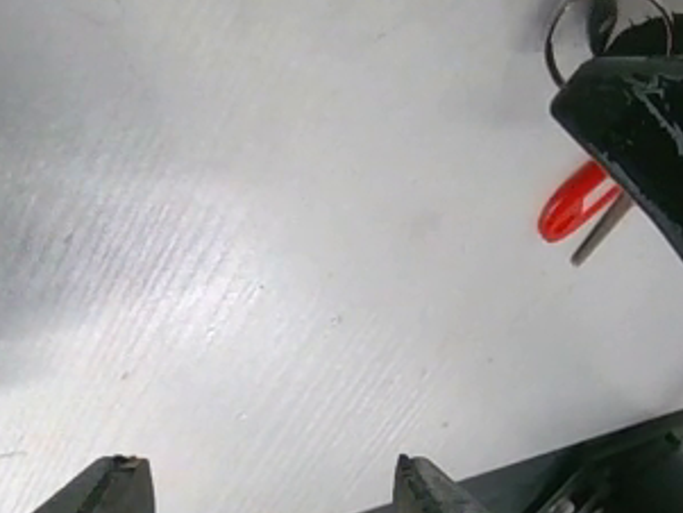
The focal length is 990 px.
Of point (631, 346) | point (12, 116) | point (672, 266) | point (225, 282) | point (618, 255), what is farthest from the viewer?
point (631, 346)

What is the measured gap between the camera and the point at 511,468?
410 mm

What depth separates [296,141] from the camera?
0.520 ft

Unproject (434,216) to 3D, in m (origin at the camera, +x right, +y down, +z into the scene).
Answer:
(0.019, -0.008, 0.210)

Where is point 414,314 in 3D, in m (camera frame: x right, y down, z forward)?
(0.017, 0.014, 0.234)

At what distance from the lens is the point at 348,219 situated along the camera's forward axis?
185mm

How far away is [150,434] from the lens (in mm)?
187

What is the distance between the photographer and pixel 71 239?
0.450 ft

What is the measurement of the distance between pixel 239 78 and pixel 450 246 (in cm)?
9.4

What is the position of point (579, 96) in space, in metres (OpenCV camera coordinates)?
(0.040, -0.027, 0.172)

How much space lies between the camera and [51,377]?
15.4 cm

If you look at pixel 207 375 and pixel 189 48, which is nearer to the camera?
pixel 189 48

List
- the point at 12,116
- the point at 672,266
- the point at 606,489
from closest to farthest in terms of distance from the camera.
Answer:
the point at 12,116
the point at 672,266
the point at 606,489

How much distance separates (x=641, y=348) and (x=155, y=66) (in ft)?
1.057

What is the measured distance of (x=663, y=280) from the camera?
0.357 meters

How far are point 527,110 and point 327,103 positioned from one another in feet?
0.205

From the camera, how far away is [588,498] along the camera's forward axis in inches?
20.08

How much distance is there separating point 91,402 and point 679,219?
0.343 ft

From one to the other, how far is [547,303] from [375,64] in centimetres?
15.2

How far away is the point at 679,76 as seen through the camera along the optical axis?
0.162m

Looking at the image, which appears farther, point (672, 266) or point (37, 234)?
point (672, 266)

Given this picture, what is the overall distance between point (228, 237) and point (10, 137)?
5.0 cm

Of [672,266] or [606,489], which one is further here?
[606,489]
